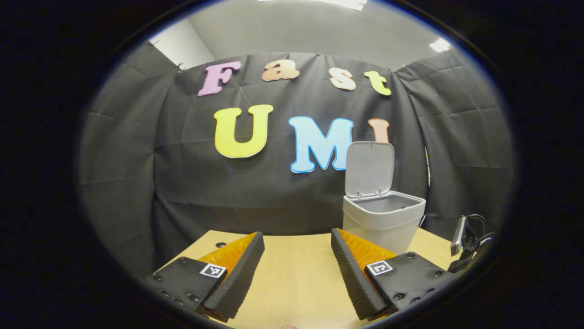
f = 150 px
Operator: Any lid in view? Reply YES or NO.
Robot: YES
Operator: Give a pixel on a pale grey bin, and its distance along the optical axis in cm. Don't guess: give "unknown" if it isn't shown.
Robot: x=383, y=219, 26.6 cm
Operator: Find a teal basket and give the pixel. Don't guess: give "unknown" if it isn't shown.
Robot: unknown
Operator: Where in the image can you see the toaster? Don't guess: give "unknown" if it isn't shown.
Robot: unknown
